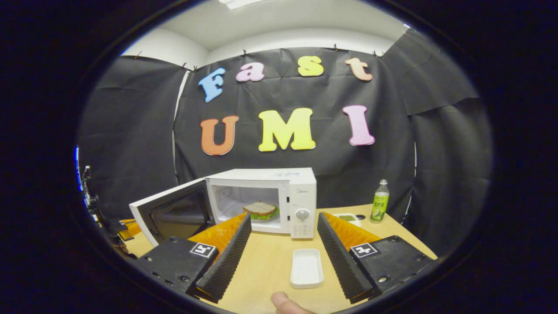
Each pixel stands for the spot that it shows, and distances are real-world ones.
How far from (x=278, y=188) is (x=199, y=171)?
68.8cm

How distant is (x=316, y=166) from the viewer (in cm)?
79.5

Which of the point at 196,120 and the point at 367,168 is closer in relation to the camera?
the point at 367,168

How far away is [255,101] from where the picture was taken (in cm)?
85.2

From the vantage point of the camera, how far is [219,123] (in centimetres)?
85.9

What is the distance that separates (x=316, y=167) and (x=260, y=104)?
0.583m

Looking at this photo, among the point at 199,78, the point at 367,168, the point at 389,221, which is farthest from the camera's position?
the point at 199,78

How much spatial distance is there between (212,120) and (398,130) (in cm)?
128.4

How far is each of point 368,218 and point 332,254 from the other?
0.604 m

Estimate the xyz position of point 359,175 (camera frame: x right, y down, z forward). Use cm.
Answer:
(47.4, 11.1, 74.4)

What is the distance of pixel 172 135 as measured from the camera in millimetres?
852

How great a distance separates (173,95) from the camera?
32.30 inches

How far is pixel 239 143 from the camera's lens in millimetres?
854

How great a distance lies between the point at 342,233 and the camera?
91mm

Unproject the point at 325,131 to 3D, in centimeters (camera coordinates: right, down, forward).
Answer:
(26.8, -18.8, 79.0)

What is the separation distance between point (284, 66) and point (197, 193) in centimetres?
106.2

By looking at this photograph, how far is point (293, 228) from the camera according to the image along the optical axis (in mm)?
425

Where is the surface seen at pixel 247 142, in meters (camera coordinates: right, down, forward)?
(-0.210, -0.123, 0.852)

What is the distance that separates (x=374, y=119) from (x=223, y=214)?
41.54 inches

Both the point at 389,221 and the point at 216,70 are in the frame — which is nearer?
the point at 389,221

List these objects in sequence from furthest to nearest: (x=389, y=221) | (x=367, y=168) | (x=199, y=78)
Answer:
(x=199, y=78) → (x=367, y=168) → (x=389, y=221)

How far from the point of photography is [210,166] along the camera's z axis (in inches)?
33.67

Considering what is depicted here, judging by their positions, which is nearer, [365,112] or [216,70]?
[365,112]
